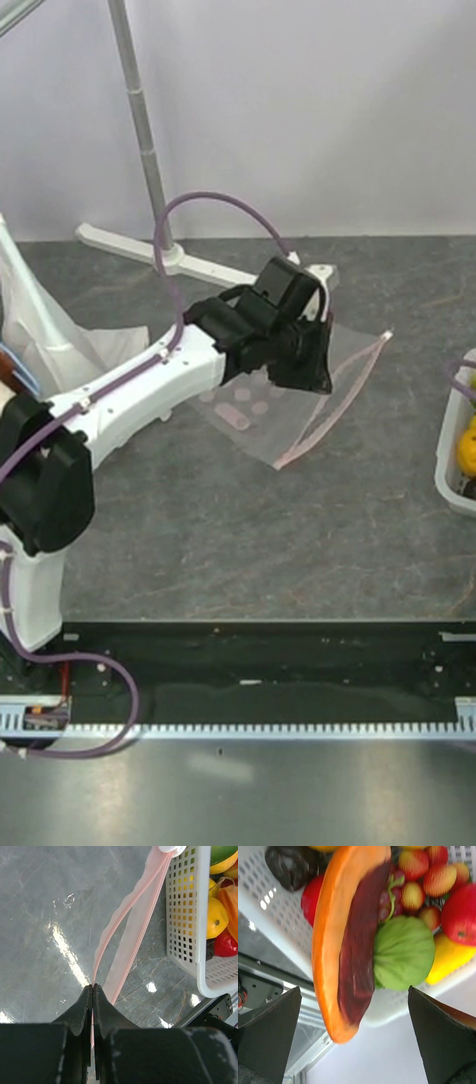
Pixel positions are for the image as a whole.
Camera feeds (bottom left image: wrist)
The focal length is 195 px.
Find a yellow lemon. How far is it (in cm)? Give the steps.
Location: (214, 918)
Edges: (217, 935), (218, 900)
Size in the image = √((218 - 217)² + (935 - 900)²) = 35 px
Actual size ≈ 4.8 cm
Distance from the camera = focal length × actual size / size in the image = 195 × 4.8 / 35 = 26.7 cm
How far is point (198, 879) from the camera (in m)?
0.222
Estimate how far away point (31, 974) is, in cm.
26.8
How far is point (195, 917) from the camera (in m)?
0.257
